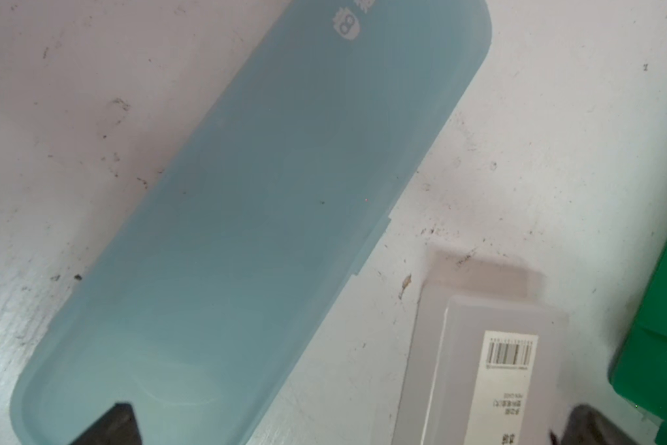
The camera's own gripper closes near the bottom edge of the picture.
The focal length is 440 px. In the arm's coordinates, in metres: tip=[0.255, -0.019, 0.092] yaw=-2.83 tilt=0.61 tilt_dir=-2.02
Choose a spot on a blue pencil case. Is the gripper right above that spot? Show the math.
Blue pencil case: pixel (255, 204)
Where the gripper would land: (267, 327)
Gap right in the image ~ -0.004 m
Gap up in the image ~ 0.041 m
Image right, in the arm's axes = (cos(yaw), sin(yaw)) = (cos(-2.83), sin(-2.83)) = (-0.952, -0.307)
Image up, in the arm's axes = (-sin(yaw), cos(yaw)) = (0.307, -0.952)
Move = gap right * image right + gap up * image up = -0.004 * (-0.952, -0.307) + 0.041 * (0.307, -0.952) = (0.016, -0.038) m
New position = tip + move = (0.255, -0.019) + (0.016, -0.038) = (0.271, -0.057) m
Distance to move = sqrt(0.016**2 + (-0.038)**2) = 0.041 m
Lined up (within 0.02 m)? 0.041 >= 0.02, so no
